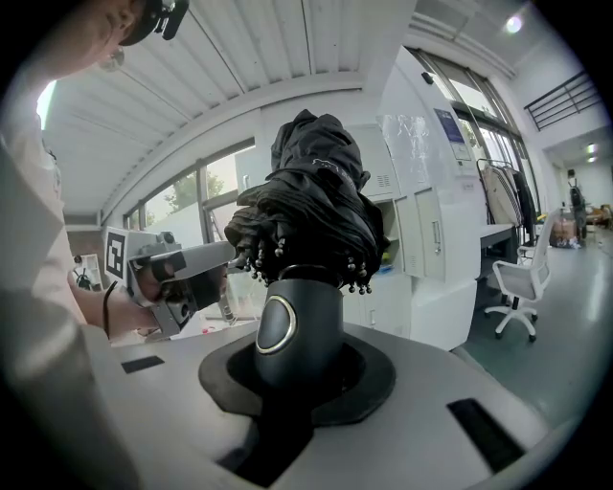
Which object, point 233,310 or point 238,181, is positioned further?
point 233,310

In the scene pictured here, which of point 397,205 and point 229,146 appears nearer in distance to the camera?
point 397,205

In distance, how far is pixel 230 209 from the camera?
1617 mm

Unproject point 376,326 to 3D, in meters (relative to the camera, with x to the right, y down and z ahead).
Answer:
(0.436, 0.506, 0.765)

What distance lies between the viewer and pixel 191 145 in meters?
1.291

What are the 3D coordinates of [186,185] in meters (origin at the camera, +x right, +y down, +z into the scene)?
(-1.682, -0.837, 1.618)

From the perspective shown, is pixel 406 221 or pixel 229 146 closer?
pixel 406 221

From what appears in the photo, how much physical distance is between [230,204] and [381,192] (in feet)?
5.291

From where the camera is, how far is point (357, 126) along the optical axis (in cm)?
69.3

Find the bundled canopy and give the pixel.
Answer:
(312, 202)

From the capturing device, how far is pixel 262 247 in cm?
9.0

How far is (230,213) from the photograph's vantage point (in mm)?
1624

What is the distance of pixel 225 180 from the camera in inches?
61.09

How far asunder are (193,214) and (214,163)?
0.730 metres

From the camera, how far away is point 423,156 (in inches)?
28.01

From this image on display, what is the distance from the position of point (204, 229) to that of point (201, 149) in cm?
102.3

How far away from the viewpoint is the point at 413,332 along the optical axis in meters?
0.720

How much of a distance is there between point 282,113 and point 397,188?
1347mm
